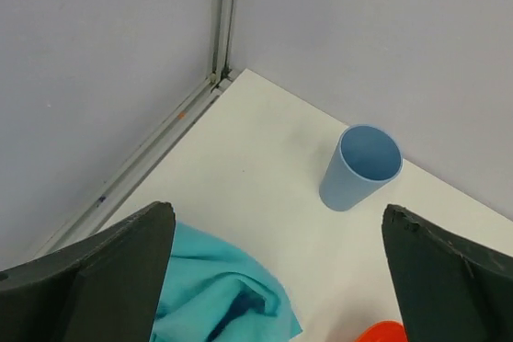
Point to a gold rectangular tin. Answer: I don't see a gold rectangular tin.
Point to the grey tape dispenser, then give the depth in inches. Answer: There isn't a grey tape dispenser in this view.
